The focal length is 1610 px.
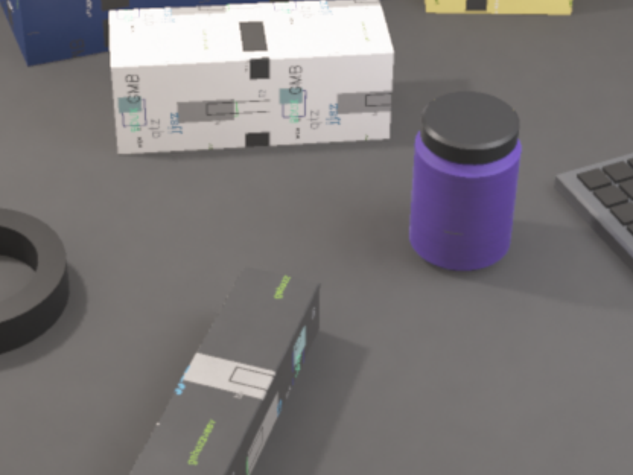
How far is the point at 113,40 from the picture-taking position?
1.038 m

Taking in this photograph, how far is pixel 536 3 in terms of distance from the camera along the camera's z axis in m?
1.194

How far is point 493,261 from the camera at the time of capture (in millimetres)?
969

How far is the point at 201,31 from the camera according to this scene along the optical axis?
1047 mm

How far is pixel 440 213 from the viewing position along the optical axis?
943 mm

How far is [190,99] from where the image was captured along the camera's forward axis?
1038mm

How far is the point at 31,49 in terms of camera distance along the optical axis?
1129mm

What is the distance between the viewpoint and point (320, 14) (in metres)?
1.065

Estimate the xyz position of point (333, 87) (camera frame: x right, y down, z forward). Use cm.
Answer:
(1.1, -9.8, 104.4)

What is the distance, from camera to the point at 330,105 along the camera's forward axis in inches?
41.47
